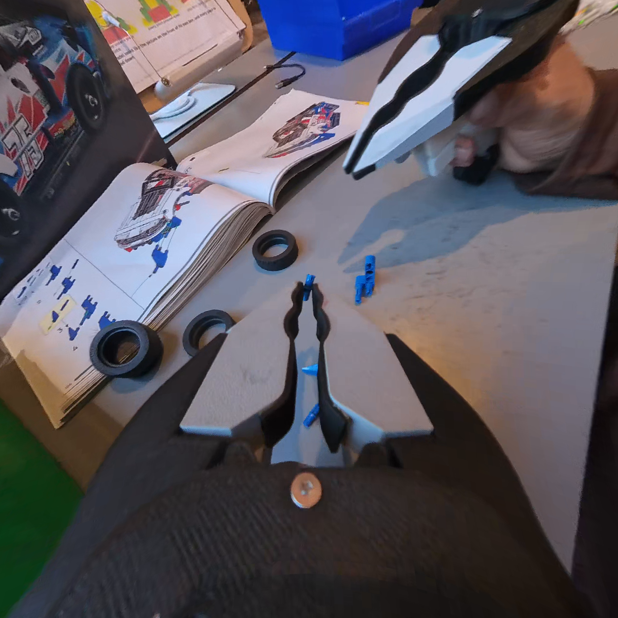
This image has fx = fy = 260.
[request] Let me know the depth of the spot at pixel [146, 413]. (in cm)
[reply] 6.8 cm
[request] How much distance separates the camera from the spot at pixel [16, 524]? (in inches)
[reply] 4.4 in
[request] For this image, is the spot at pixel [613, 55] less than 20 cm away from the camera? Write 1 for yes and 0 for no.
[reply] 0
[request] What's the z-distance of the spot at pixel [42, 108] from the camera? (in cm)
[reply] 26.1 cm
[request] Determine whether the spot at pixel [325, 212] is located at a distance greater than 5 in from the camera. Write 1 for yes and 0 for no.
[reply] 1
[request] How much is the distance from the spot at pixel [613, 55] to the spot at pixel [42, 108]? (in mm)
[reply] 673 mm
